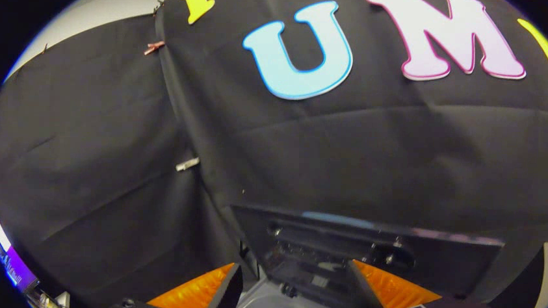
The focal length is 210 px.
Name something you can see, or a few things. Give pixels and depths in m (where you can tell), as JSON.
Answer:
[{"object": "lit screen", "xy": [6, 251]}, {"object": "grey top-loading washing machine", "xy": [262, 307], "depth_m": 0.301}]

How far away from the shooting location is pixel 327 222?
0.581 feet

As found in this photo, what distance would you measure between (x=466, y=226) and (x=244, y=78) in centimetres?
85.3

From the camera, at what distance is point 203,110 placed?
851 millimetres

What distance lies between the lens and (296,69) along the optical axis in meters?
0.55

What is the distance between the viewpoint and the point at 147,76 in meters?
0.87

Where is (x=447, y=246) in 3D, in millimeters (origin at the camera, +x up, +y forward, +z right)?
(-76, 107, 132)

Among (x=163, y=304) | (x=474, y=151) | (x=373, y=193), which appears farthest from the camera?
(x=373, y=193)

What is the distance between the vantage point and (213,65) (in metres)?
0.73

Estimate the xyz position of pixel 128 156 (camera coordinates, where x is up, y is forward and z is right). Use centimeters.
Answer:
(1.5, 77.4, -63.6)

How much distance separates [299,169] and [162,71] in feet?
3.00

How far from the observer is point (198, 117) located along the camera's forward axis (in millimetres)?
887

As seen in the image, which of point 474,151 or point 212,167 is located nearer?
point 474,151

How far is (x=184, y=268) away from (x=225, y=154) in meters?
0.68

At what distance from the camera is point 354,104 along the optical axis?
492 millimetres

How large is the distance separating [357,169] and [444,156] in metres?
0.24

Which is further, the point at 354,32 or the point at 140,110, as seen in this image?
the point at 140,110

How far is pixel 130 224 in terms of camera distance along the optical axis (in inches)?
28.83
